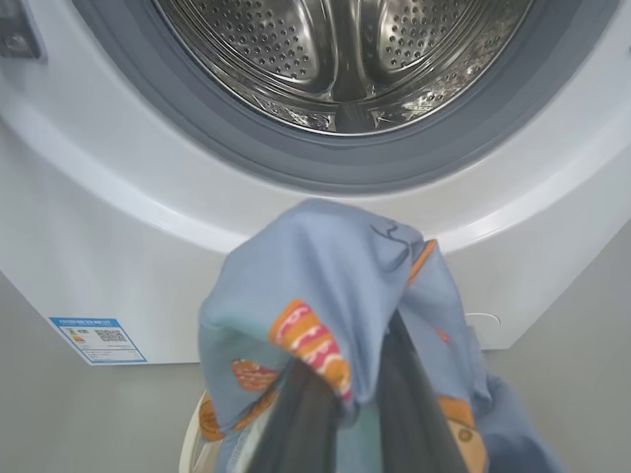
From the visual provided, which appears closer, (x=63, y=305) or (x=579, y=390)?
(x=63, y=305)

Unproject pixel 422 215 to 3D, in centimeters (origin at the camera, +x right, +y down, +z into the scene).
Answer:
(9.9, -1.9, 32.0)

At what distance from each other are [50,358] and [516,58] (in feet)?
2.041

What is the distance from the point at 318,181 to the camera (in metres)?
0.291

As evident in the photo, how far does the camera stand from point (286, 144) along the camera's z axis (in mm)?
289

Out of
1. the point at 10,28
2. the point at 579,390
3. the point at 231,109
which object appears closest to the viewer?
the point at 10,28

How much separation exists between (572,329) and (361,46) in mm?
567

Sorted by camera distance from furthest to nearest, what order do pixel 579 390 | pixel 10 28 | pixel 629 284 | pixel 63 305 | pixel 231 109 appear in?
pixel 629 284
pixel 579 390
pixel 63 305
pixel 231 109
pixel 10 28

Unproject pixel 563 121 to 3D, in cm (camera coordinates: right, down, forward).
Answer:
(19.1, -8.9, 24.7)

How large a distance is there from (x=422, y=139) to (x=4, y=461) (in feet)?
1.808

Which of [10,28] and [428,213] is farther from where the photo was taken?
[428,213]

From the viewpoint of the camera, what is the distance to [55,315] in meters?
0.378

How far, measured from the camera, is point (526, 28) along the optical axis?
0.737 feet

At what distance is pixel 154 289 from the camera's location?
1.161 ft

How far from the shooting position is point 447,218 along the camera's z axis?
321mm

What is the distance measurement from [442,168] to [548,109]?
0.090m

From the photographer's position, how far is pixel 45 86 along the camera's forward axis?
0.224 meters

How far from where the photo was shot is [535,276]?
1.213ft

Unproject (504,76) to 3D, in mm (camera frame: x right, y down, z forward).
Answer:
(140, -120, 242)

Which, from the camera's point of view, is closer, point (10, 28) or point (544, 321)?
point (10, 28)

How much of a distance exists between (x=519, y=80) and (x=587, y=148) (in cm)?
8.9

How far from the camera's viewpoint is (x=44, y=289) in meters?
0.347

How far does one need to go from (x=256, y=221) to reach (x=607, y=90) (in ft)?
0.968
